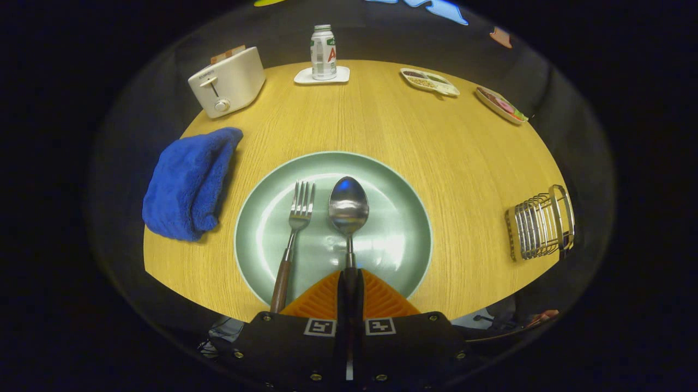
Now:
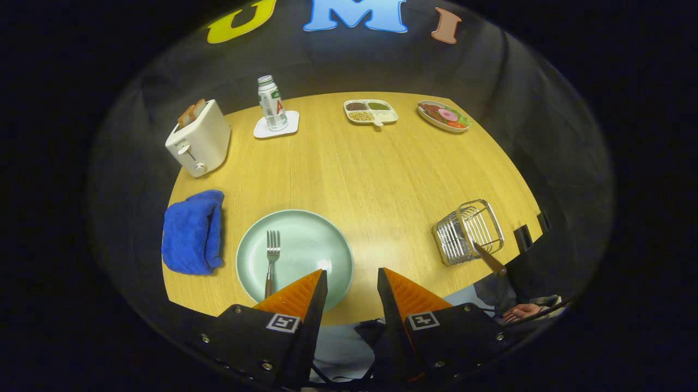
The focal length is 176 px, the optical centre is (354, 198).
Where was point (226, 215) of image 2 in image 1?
[239, 158]
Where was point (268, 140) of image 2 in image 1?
[311, 87]
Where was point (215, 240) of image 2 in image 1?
[211, 188]
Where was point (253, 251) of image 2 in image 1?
[268, 210]
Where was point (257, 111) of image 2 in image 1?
[301, 64]
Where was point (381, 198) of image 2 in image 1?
[455, 165]
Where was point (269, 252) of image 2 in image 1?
[294, 214]
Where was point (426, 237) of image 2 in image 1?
[500, 222]
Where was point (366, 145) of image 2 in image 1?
[431, 108]
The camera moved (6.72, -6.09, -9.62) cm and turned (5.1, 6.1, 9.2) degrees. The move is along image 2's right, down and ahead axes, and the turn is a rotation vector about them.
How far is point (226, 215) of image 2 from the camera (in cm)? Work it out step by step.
In image 1: (239, 158)
Lens distortion: too large to triangulate
Depth ≈ 30.4 cm
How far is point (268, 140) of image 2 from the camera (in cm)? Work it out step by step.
In image 1: (311, 87)
Lens distortion: too large to triangulate
Depth ≈ 43.3 cm
